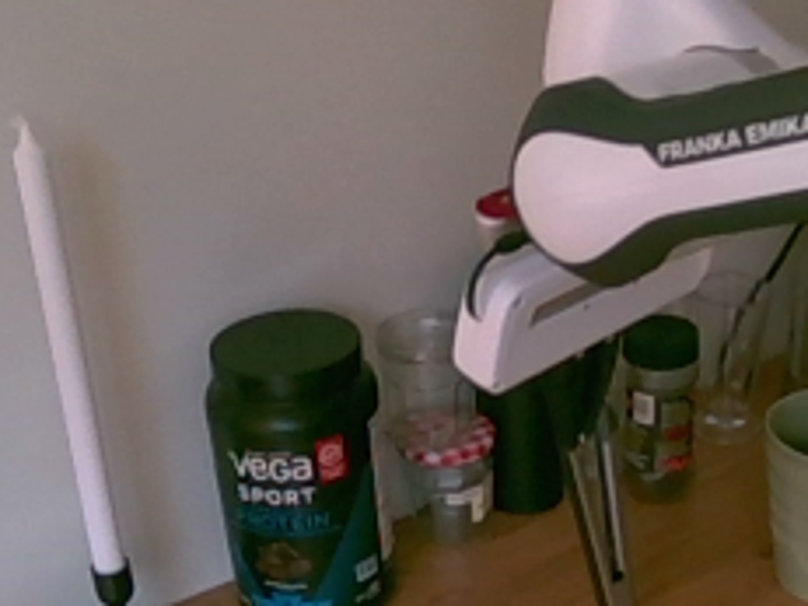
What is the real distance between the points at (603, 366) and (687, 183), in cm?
30.8
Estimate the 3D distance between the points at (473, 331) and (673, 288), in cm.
15.7
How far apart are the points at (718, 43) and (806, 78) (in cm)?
15.3
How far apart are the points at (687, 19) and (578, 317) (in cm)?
20.2
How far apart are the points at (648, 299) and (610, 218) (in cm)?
25.2
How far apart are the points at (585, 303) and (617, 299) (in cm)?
3.0
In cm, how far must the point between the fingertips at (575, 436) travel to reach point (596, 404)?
3.4
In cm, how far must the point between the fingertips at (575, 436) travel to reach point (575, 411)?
3.7
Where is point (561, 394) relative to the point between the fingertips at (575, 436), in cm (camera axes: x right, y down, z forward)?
-1.0, -2.7, -3.2
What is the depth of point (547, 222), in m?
0.655
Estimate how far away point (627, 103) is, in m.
0.627
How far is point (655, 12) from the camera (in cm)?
70.1
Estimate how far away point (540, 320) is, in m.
0.811
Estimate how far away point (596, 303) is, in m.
0.841
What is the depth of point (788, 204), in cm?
56.8
